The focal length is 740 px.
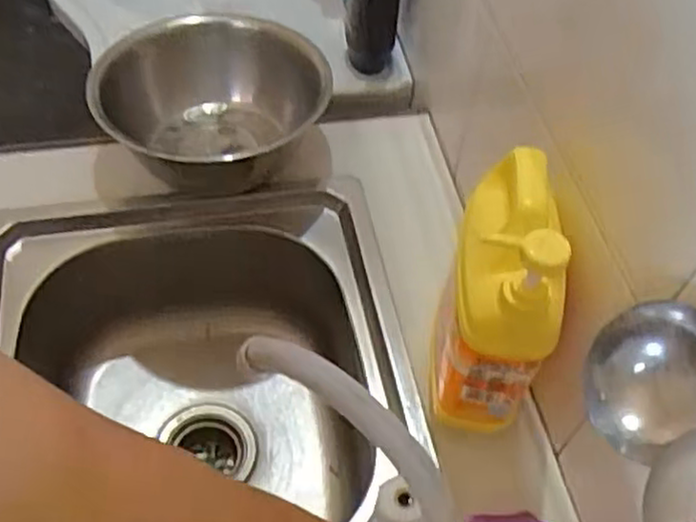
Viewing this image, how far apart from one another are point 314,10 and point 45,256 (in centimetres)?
60.4

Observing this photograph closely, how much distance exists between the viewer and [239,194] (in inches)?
30.62

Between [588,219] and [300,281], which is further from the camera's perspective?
[300,281]

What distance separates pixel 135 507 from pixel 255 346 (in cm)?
14.5

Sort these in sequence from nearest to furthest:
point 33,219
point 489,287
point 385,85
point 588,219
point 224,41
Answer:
point 489,287
point 588,219
point 33,219
point 224,41
point 385,85

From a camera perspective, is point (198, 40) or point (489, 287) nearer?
point (489, 287)

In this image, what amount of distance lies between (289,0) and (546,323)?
0.884 m

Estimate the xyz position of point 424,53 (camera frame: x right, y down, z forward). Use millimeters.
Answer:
(107, -290, 1042)

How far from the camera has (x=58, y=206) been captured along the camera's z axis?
0.764 metres

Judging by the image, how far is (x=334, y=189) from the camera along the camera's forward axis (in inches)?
31.28

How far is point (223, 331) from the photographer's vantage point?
2.768 feet

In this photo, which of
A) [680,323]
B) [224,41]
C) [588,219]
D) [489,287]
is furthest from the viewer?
[224,41]

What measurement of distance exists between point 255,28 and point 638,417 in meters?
0.610

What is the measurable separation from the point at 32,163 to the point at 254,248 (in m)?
0.263

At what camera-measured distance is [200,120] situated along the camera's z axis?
859 millimetres

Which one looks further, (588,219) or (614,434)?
(588,219)

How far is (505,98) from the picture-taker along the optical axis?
0.893 m

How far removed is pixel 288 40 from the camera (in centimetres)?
82.0

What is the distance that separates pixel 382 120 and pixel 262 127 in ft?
0.470

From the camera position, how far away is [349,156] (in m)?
0.845

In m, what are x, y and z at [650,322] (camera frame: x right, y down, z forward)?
(0.168, 0.034, 0.415)

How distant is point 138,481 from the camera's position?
0.290m

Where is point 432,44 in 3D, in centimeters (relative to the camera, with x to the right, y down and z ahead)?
(11.7, -30.1, 103.3)
